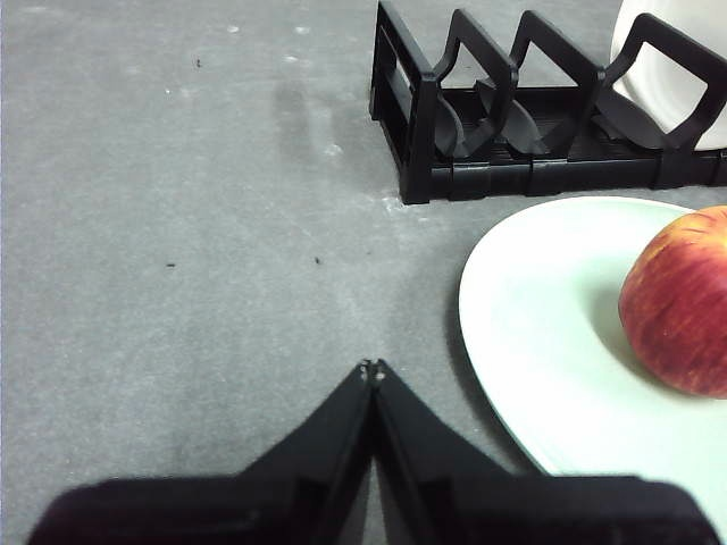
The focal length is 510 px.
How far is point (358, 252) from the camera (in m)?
0.278
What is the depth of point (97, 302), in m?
0.238
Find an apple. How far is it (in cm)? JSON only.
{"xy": [673, 301], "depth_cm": 19.3}
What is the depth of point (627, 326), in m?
0.219
